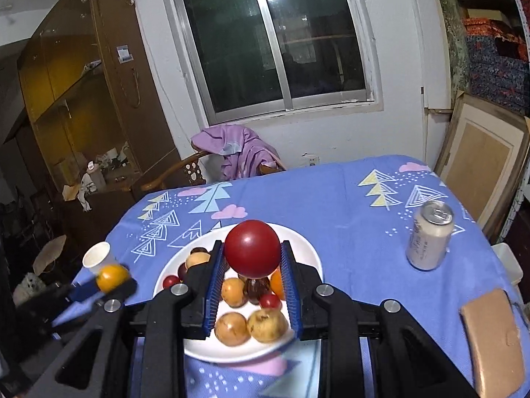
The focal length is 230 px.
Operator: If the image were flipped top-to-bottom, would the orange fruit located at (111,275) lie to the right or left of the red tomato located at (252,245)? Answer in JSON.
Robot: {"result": "left"}
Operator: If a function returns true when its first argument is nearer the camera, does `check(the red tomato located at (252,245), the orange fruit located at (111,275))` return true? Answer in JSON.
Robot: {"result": "yes"}
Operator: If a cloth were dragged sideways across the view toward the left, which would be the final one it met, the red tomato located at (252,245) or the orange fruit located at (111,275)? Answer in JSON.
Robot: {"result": "the orange fruit"}
